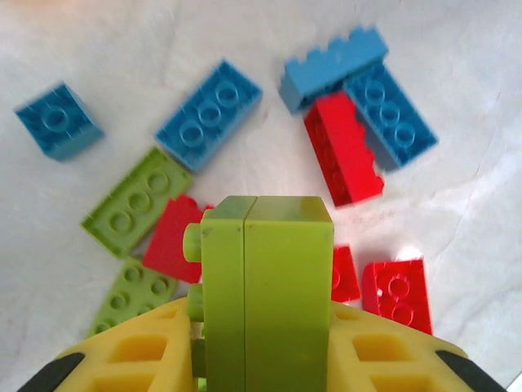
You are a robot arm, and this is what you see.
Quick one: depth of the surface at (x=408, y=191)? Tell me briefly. Approximately 21.5 cm.
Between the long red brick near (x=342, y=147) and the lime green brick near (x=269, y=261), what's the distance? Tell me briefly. Just about 13.0 cm.
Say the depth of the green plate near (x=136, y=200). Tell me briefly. The depth is 19.1 cm.
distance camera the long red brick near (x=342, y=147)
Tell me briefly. 18.3 cm from the camera.
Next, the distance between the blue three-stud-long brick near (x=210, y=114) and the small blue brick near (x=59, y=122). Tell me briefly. Somewhere around 8.6 cm.
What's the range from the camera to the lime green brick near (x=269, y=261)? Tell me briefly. About 6.8 cm from the camera.
